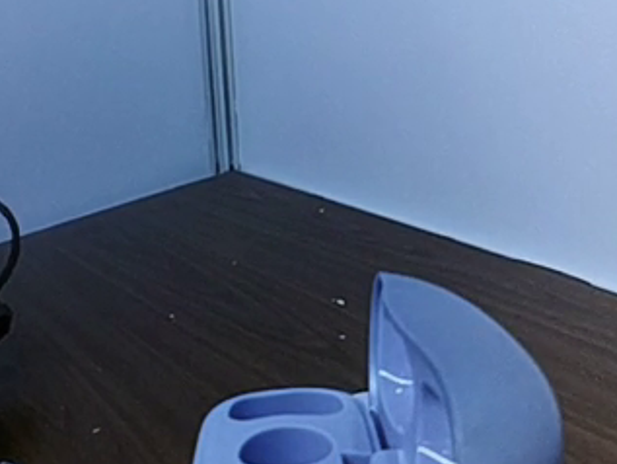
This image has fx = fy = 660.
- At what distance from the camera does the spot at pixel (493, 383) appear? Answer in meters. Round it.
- roughly 0.07 meters
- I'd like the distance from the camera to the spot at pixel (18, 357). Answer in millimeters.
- roughly 477 millimeters
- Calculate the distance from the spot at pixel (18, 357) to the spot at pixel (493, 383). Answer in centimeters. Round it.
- roughly 48 centimeters
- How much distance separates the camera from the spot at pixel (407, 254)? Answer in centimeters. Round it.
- roughly 64 centimeters
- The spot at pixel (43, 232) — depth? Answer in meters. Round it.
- roughly 0.72 meters
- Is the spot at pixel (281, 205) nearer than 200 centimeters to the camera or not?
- yes
